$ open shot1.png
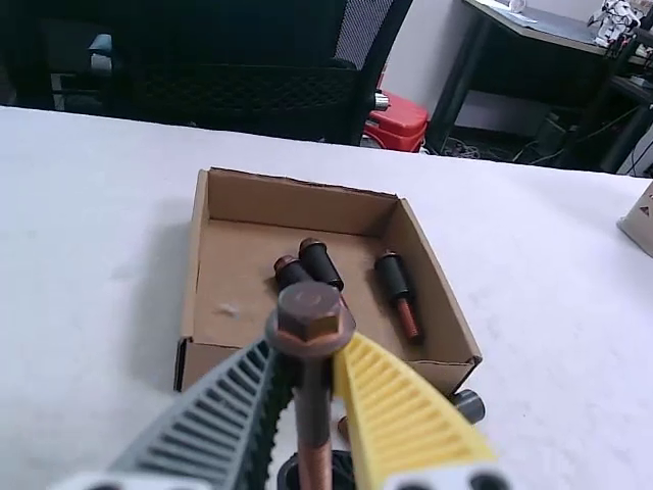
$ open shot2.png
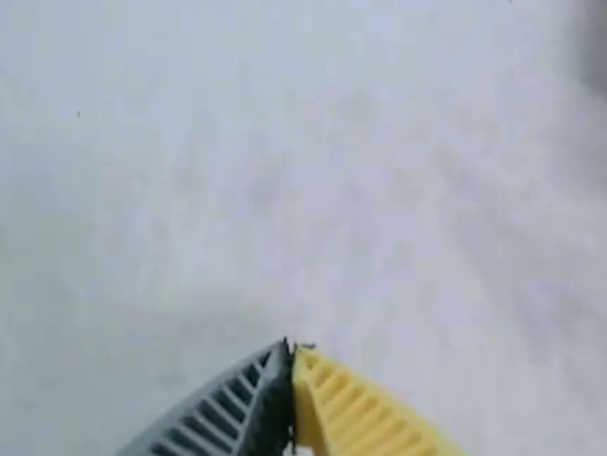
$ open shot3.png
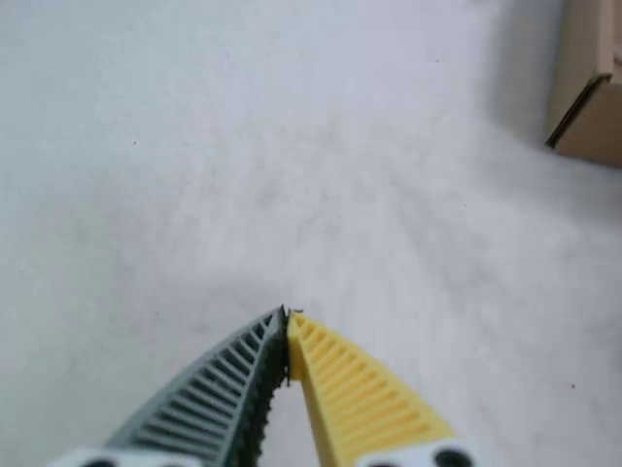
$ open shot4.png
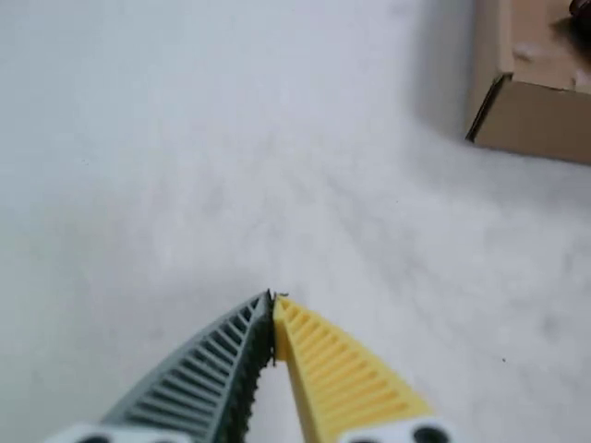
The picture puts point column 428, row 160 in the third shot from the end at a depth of 19cm.
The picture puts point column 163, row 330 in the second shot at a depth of 18cm.
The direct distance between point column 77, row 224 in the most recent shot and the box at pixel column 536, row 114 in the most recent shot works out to 20cm.
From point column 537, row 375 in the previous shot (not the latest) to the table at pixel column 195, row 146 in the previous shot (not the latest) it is 17cm.
